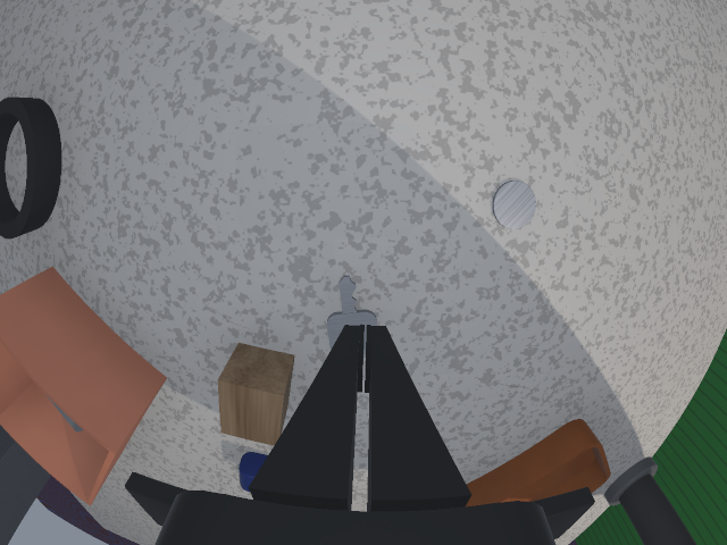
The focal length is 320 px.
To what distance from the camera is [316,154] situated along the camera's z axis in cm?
14.1

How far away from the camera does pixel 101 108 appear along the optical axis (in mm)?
123

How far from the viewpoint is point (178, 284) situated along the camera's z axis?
161 mm

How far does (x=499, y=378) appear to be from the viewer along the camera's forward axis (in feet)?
0.623

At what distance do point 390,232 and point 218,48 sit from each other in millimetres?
129

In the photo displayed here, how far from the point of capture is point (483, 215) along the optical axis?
0.153m

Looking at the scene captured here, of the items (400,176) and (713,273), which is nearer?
(400,176)

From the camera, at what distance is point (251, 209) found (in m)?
0.149

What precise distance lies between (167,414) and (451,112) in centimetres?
27.4

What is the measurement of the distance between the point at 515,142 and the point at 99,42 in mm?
246

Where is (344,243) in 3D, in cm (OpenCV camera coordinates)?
(-0.9, -1.4, 15.6)

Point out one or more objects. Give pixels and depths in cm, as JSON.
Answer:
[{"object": "tray", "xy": [544, 463], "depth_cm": 19.9}, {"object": "block", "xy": [255, 393], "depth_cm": 14.4}, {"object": "key", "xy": [348, 313], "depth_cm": 16.6}, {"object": "bin", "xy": [73, 380], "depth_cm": 12.3}, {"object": "charger", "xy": [250, 468], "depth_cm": 19.3}, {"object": "coin", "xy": [514, 204], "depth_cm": 14.9}]

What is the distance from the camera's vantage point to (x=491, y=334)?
0.582 feet

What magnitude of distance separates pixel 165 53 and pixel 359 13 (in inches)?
4.01

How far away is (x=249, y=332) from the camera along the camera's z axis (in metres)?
0.172

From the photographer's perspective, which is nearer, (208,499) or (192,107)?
(208,499)

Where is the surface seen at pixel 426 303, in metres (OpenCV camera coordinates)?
(0.034, 0.017, 0.169)
